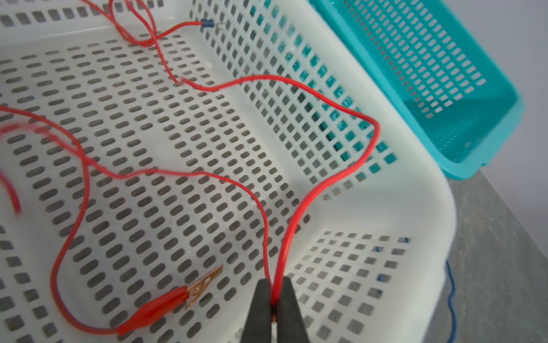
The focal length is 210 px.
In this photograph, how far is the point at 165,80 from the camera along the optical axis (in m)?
0.209

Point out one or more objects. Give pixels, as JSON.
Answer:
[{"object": "red cable", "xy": [289, 234]}]

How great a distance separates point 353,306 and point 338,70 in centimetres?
14.8

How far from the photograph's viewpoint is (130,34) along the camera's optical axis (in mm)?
209

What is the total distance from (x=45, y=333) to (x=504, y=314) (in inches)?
17.86

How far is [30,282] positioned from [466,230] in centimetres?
45.6

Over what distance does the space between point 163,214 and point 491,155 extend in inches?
11.25

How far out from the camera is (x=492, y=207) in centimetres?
35.4

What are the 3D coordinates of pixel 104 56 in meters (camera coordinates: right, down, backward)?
(-0.160, -0.101, -0.195)

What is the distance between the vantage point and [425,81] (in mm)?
340

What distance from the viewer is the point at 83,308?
0.427ft

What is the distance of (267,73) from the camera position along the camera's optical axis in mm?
204

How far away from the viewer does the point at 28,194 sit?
14.0 cm

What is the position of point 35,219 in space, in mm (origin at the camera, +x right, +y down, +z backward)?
(-160, 30, -137)

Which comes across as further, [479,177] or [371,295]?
[479,177]

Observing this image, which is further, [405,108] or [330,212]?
[330,212]

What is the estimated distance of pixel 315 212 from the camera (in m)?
0.211
